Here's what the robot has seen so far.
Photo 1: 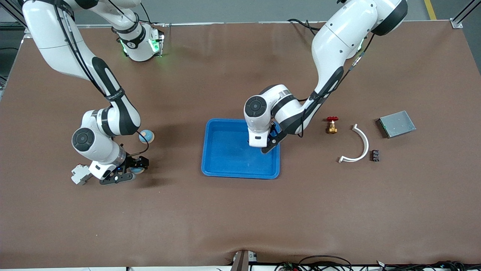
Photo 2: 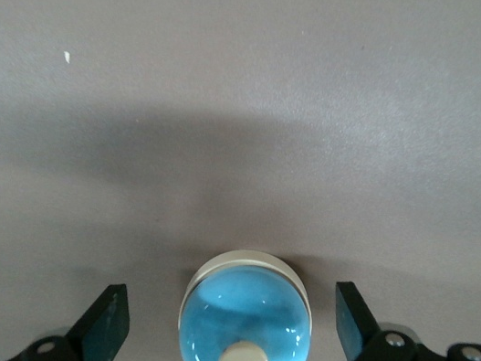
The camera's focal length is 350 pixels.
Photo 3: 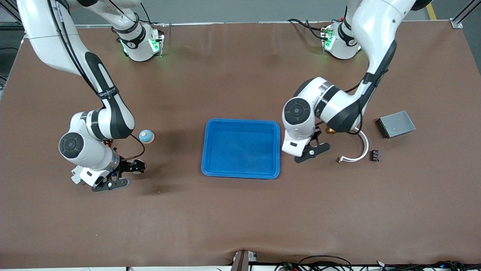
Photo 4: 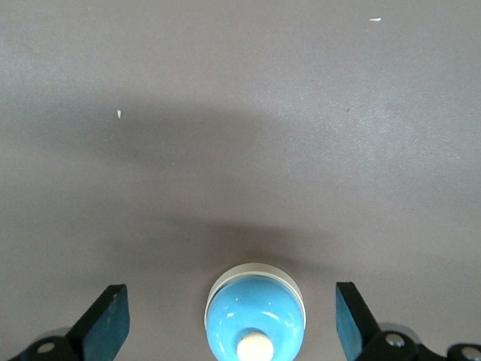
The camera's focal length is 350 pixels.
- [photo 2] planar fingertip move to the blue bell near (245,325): 7 mm to the right; 3 mm down.
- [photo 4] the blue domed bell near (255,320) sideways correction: 11 mm to the right.
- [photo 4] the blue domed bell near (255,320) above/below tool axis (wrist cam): 31 mm down.
